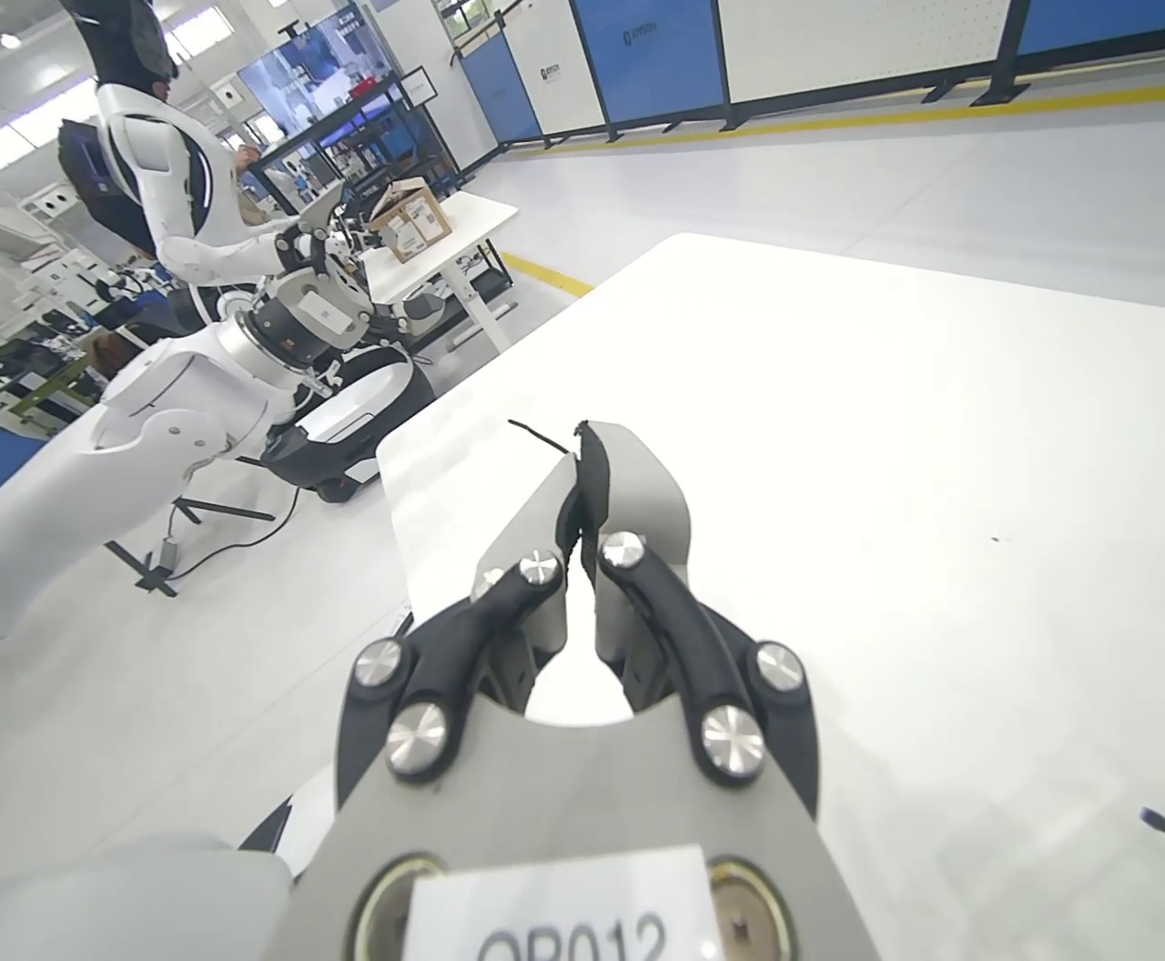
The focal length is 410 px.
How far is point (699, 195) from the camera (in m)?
2.161
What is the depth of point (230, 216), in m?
1.179
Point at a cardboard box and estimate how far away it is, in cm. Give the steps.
Pixel: (406, 208)
Opposite edges: (387, 189), (425, 248)
Apparent size = sqrt((425 - 387)^2 + (248 - 189)^2) = 70 px
Actual size ≈ 24.0 cm
Distance = focal length * actual size / apparent size = 410 * 24.0 / 70 = 140.6 cm
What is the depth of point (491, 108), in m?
4.511
